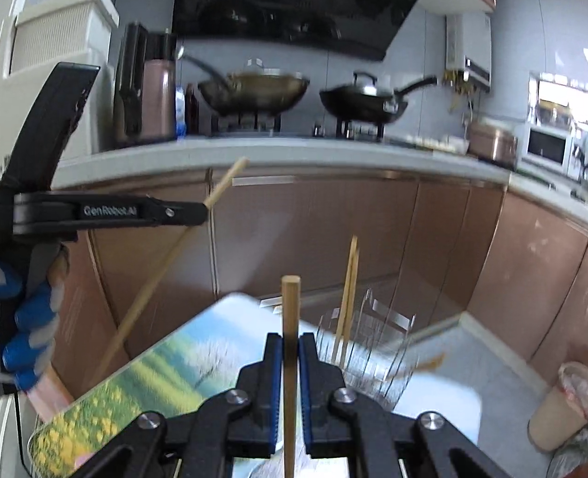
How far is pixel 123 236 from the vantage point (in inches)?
19.52

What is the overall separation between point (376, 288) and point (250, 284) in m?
0.402

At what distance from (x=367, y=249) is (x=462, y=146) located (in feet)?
3.334

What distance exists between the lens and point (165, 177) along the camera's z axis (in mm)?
488

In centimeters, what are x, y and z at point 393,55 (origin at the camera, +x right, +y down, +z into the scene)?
(47.6, -89.3, 110.9)

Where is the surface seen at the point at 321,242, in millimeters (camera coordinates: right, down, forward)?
(66, 8, 690)

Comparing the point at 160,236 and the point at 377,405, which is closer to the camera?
the point at 377,405

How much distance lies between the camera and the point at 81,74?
0.106 m

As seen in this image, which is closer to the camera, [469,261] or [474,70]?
[469,261]

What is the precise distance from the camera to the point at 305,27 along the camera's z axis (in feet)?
2.823

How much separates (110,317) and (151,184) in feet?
1.077

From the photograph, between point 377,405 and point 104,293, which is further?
point 104,293

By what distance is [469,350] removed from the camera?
42.03 inches

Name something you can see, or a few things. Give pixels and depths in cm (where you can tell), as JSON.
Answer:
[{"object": "wire utensil holder", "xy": [369, 352]}, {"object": "landscape-print table", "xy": [146, 379], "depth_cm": 39.6}, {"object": "darker tan wooden chopstick", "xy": [290, 370], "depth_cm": 11.6}]

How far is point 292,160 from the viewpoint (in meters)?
0.569

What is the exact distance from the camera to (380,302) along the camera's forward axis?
88.2 cm

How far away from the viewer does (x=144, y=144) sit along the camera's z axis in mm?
486

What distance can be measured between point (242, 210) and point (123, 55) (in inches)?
15.95
